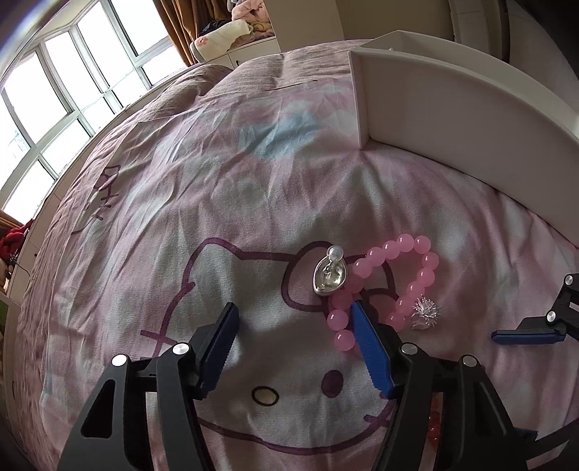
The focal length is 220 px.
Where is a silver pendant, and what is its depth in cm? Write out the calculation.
Location: (329, 277)
Opposite edges: (319, 295), (342, 249)
Apparent size = √((342 − 319)² + (295 − 249)²) = 51 px
True size ≈ 3.0 cm
Depth = focal length × true size / apparent size = 220 × 3.0 / 51 = 12.9 cm
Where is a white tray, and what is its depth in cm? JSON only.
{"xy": [452, 109], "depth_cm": 10.8}
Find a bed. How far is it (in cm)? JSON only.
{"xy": [181, 181], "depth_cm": 18.6}
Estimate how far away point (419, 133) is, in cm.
15.2
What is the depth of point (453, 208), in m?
0.14
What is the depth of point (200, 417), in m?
0.09
